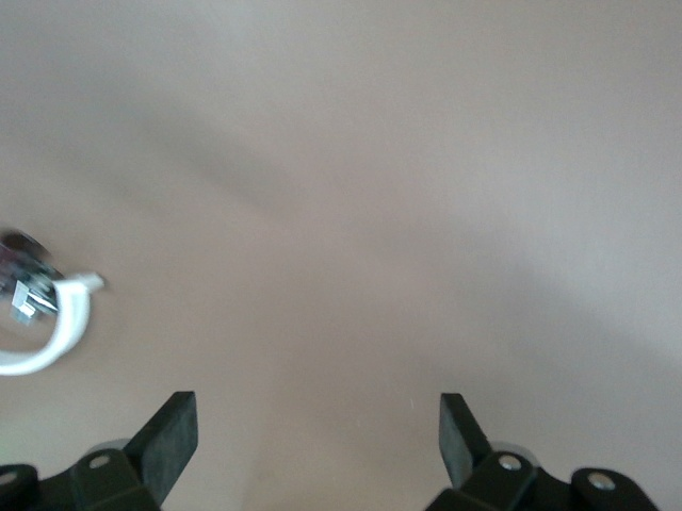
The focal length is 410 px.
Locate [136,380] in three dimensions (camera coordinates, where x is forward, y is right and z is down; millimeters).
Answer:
(417, -211, 123)

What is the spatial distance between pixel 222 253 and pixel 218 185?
0.202 ft

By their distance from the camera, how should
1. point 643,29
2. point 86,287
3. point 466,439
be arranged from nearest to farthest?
point 466,439 < point 643,29 < point 86,287

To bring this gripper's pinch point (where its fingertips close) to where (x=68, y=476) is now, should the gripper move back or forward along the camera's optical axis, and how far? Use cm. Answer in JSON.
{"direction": "back", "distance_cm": 5.8}

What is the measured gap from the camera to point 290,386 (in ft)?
1.357

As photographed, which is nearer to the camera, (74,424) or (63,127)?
(63,127)

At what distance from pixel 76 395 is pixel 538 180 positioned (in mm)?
495

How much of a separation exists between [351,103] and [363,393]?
0.894 ft

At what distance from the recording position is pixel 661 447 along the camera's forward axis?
1.386 feet

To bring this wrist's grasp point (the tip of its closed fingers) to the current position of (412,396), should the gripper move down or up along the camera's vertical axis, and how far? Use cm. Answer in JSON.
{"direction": "down", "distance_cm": 7.5}

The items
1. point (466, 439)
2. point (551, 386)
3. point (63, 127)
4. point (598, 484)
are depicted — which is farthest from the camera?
point (551, 386)

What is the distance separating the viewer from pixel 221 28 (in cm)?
31.9

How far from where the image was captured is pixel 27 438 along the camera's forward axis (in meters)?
0.443

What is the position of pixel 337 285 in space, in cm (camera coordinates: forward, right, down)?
(38.0, -0.7, 2.4)

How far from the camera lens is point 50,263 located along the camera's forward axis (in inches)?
15.03

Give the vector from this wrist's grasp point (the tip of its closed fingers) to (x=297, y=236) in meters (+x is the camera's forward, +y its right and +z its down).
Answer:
(0.203, -0.031, -0.083)

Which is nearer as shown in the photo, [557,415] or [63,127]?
[63,127]

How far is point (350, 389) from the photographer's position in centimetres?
41.2

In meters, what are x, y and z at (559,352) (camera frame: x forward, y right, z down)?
(0.393, 0.207, 0.089)

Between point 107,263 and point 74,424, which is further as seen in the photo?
point 74,424

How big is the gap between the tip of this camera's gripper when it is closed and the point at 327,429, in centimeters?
28.8

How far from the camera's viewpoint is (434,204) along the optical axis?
13.96 inches

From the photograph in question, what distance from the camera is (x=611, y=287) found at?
14.64 inches

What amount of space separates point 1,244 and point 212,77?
0.232 meters

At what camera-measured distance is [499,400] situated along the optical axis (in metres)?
0.411

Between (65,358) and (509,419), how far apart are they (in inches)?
17.87

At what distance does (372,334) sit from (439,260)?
0.095 m
